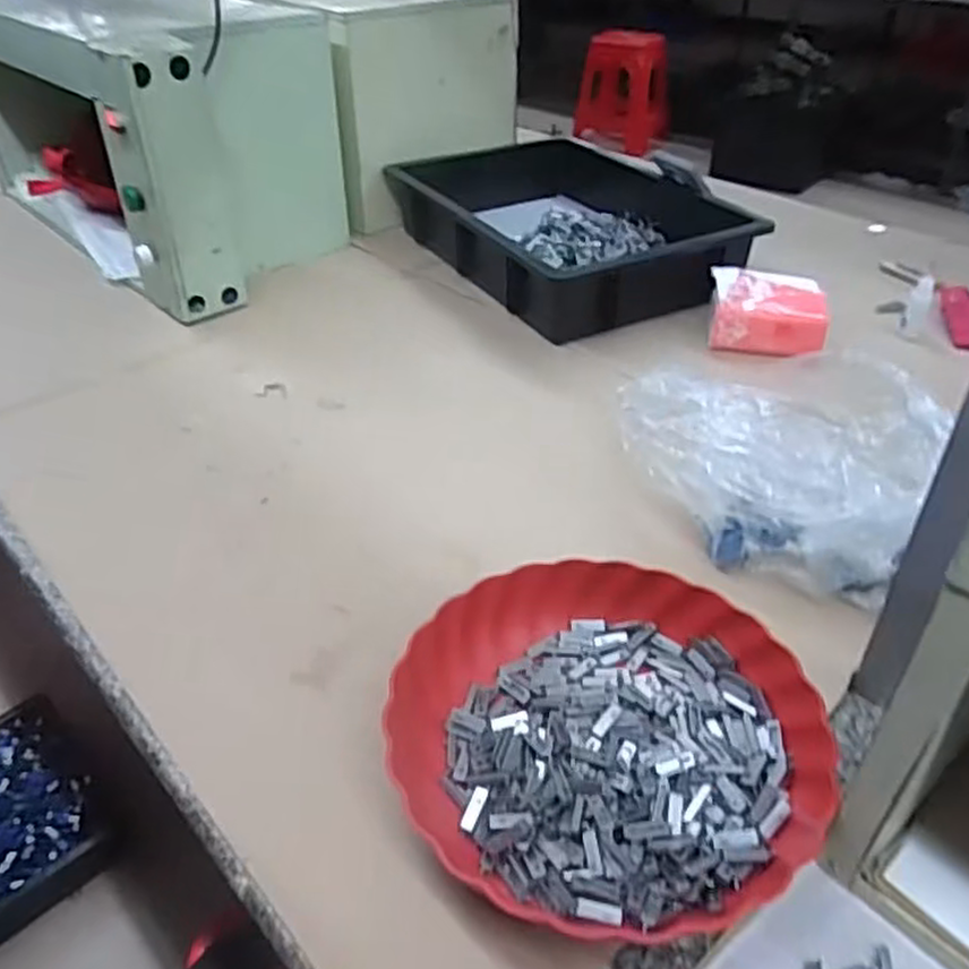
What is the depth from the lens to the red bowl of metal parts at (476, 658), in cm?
47.9
